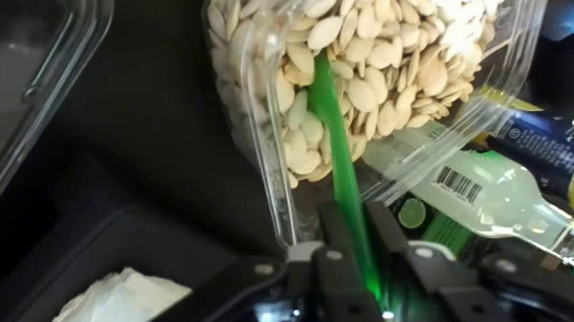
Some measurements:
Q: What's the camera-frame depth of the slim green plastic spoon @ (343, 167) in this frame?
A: 17.6 centimetres.
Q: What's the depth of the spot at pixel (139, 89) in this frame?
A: 21.4 centimetres.
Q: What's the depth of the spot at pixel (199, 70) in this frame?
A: 23.1 centimetres.
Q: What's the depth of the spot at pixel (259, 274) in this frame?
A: 11.6 centimetres.
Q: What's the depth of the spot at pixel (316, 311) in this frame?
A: 11.2 centimetres.
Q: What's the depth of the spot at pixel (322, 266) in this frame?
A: 12.2 centimetres.
